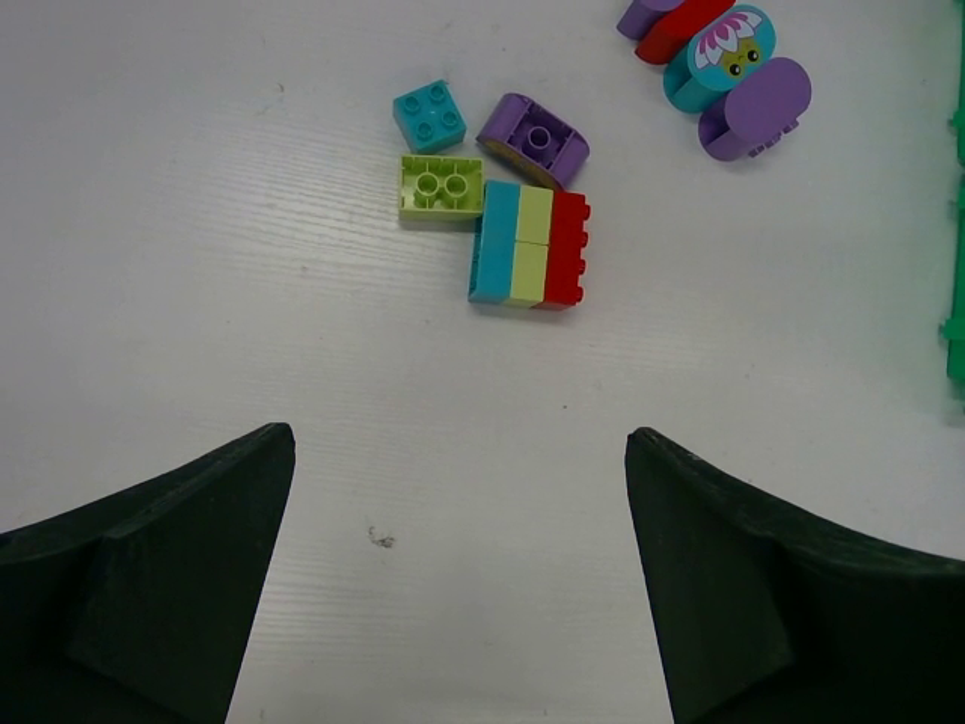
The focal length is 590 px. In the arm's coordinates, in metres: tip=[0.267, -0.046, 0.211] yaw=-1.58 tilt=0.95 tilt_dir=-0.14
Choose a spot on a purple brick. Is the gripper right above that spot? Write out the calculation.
Purple brick: pixel (523, 134)
Spot straight below the gripper: (405, 419)
Error right in the picture ≈ 0.064 m
Error up in the picture ≈ 0.166 m
Picture right, in the arm's axes = (cos(yaw), sin(yaw)) = (cos(-1.58), sin(-1.58)) = (-0.009, -1.000)
Picture up, in the arm's axes = (-sin(yaw), cos(yaw)) = (1.000, -0.009)
Move = error right × picture right + error up × picture up = 0.064 × (-0.009, -1.000) + 0.166 × (1.000, -0.009) = (0.165, -0.065) m
New position = tip + move = (0.267, -0.046) + (0.165, -0.065) = (0.432, -0.111) m
Length of the move = √(0.165² + (-0.065)²) = 0.177 m
Lined up (within 0.02 m)? 0.177 ≥ 0.02, so no
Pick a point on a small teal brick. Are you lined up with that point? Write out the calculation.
Small teal brick: pixel (427, 113)
Spot straight below the gripper: (405, 419)
Error right in the picture ≈ 0.008 m
Error up in the picture ≈ 0.172 m
Picture right, in the arm's axes = (cos(yaw), sin(yaw)) = (cos(-1.58), sin(-1.58)) = (-0.009, -1.000)
Picture up, in the arm's axes = (-sin(yaw), cos(yaw)) = (1.000, -0.009)
Move = error right × picture right + error up × picture up = 0.008 × (-0.009, -1.000) + 0.172 × (1.000, -0.009) = (0.172, -0.010) m
New position = tip + move = (0.267, -0.046) + (0.172, -0.010) = (0.439, -0.056) m
Length of the move = √(0.172² + (-0.010)²) = 0.172 m
Lined up (within 0.02 m)? 0.172 ≥ 0.02, so no
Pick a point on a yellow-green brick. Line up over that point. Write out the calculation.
Yellow-green brick: pixel (534, 199)
Spot straight below the gripper: (405, 419)
Error right in the picture ≈ 0.067 m
Error up in the picture ≈ 0.122 m
Picture right, in the arm's axes = (cos(yaw), sin(yaw)) = (cos(-1.58), sin(-1.58)) = (-0.009, -1.000)
Picture up, in the arm's axes = (-sin(yaw), cos(yaw)) = (1.000, -0.009)
Move = error right × picture right + error up × picture up = 0.067 × (-0.009, -1.000) + 0.122 × (1.000, -0.009) = (0.121, -0.068) m
New position = tip + move = (0.267, -0.046) + (0.121, -0.068) = (0.388, -0.114) m
Length of the move = √(0.121² + (-0.068)²) = 0.139 m
Lined up before the move (within 0.02 m)? 0.139 ≥ 0.02, so no
